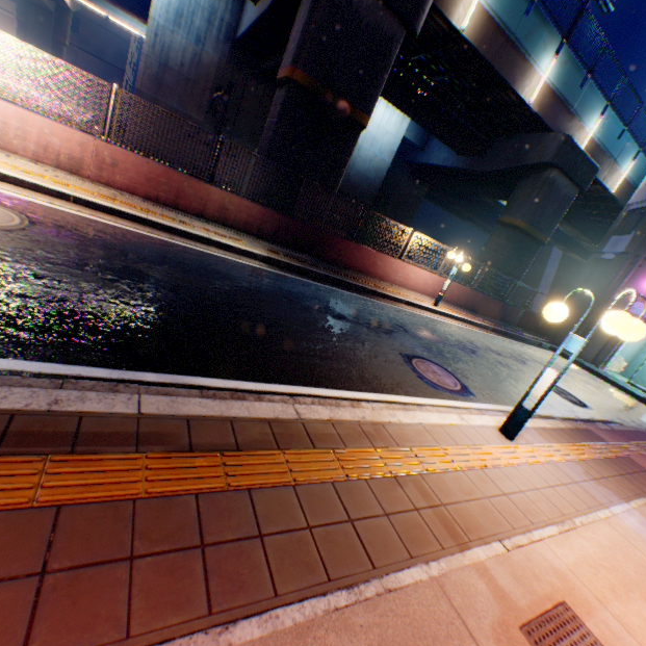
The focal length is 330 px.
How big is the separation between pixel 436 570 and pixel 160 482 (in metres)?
1.95

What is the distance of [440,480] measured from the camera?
3.23m

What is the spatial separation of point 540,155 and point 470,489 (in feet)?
63.3

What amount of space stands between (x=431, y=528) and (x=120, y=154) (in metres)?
10.1

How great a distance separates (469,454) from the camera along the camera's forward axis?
12.8 feet

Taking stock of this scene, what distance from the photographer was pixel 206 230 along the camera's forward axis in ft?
29.0

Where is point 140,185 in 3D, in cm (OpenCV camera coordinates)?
(-480, -361, 884)

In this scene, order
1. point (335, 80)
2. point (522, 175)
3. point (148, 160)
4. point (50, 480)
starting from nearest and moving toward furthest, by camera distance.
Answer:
point (50, 480) → point (148, 160) → point (335, 80) → point (522, 175)

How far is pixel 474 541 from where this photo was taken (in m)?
2.68

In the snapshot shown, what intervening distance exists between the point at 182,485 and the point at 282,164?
37.7 ft

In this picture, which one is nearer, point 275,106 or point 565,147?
point 275,106

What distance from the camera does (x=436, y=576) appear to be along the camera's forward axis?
224 centimetres

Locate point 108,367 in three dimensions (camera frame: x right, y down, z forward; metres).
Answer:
(-1.98, 0.42, 3.09)

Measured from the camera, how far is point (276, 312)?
612 cm

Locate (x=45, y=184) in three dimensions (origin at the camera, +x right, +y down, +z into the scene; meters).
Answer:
(-5.51, -2.73, 6.67)

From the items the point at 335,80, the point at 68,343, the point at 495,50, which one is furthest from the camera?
the point at 495,50

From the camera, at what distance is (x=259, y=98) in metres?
18.5

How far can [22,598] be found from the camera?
1.37 m

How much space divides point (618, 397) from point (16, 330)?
17.8 metres

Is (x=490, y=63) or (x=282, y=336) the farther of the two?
(x=490, y=63)

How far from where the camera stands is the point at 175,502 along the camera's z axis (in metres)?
1.98

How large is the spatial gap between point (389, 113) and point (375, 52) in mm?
11940

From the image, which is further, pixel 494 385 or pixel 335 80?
pixel 335 80
